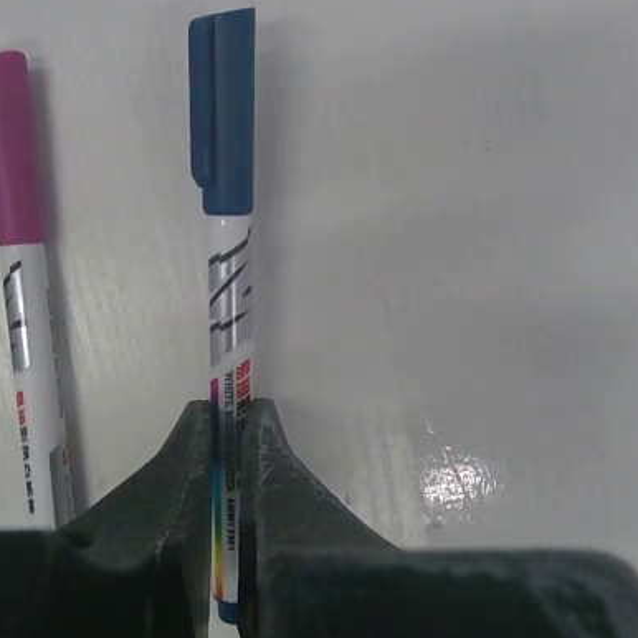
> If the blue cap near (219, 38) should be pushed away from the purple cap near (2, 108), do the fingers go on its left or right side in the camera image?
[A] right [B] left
B
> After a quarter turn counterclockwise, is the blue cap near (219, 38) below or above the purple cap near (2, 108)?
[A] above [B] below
A
